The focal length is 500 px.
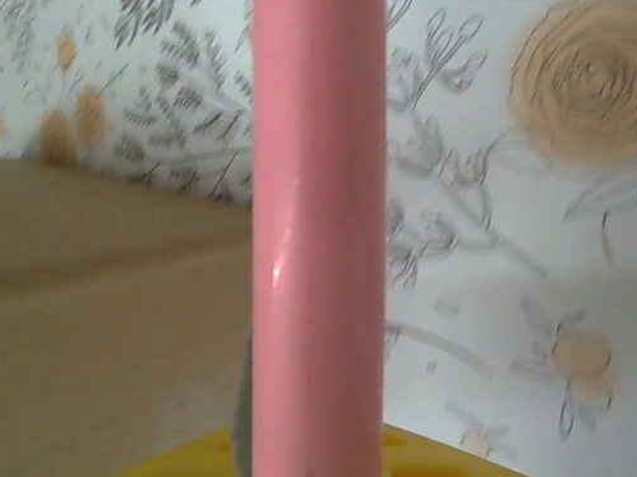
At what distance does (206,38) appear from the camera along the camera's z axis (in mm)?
187

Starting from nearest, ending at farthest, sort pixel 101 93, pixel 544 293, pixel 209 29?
pixel 544 293 < pixel 209 29 < pixel 101 93

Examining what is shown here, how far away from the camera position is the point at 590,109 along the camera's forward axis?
0.116 m

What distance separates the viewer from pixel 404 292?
0.502 ft

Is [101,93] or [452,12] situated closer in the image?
[452,12]

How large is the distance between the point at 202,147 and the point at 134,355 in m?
0.098

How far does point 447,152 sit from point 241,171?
0.264 ft

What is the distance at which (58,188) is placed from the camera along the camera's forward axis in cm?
19.8

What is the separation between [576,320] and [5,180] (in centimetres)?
21.5

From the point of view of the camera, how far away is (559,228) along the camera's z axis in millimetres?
124

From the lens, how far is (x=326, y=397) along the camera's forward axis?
0.048 m

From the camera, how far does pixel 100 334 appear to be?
0.115 m

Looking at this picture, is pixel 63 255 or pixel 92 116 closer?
pixel 63 255

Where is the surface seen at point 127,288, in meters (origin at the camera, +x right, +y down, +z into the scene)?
(-0.046, 0.012, 0.118)

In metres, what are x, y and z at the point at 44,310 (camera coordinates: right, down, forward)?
(-0.058, 0.015, 0.102)

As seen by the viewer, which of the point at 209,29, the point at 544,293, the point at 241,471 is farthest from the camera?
the point at 209,29

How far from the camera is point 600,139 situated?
11.6 centimetres

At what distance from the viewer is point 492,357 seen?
0.456ft

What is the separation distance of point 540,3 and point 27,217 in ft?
0.499

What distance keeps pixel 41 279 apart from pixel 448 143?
4.19 inches

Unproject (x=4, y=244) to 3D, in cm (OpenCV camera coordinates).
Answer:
(-8.0, 0.1, 12.2)

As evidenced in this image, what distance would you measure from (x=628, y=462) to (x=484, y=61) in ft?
0.345
